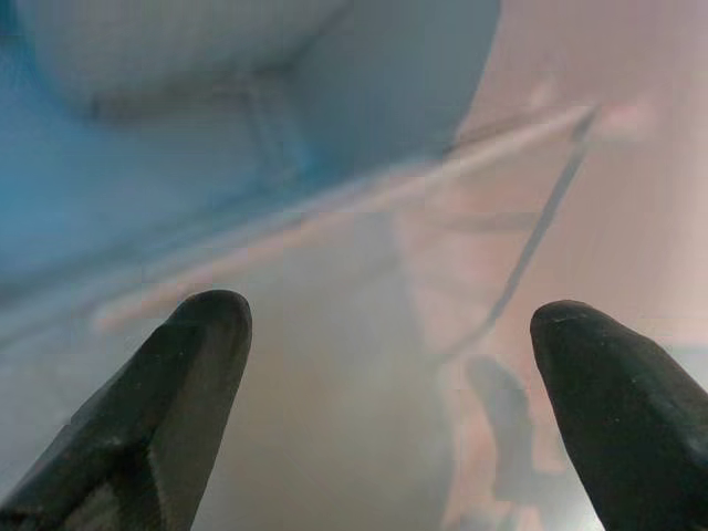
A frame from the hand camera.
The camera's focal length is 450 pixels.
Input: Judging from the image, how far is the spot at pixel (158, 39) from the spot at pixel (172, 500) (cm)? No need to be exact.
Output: The distance is about 26 centimetres.
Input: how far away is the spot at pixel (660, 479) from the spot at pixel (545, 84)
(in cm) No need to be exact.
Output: 18 centimetres or so.
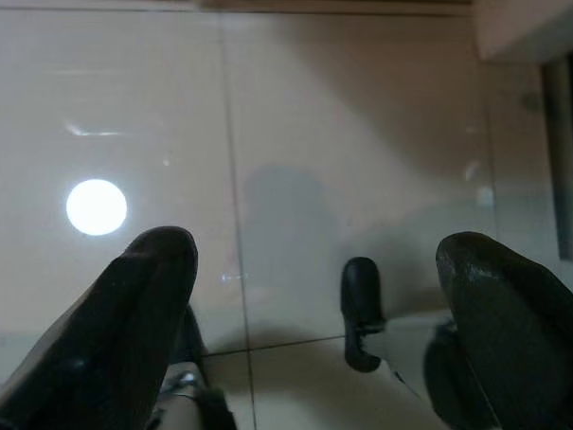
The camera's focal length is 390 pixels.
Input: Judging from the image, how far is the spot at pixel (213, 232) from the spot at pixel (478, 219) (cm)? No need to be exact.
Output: The distance is about 51 centimetres.
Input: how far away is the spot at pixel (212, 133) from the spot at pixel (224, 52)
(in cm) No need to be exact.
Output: 13 centimetres or so.
